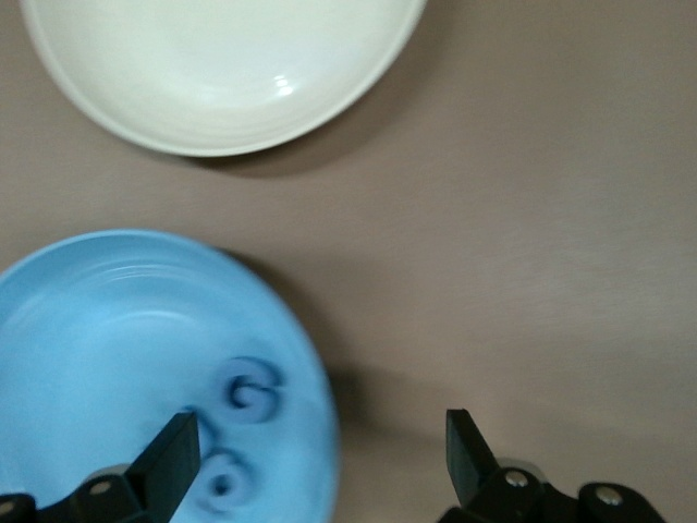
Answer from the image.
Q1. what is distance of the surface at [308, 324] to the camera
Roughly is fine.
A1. 8 inches or so.

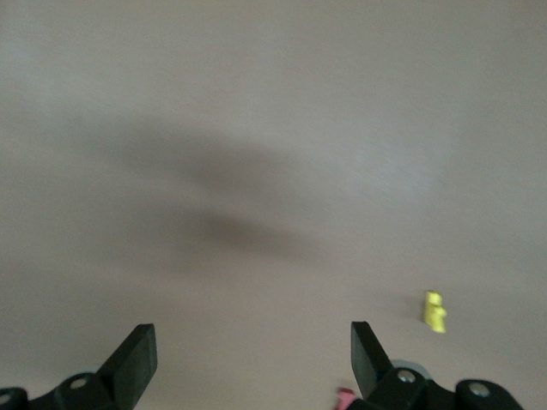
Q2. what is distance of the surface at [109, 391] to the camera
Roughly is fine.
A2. 4 inches or so.

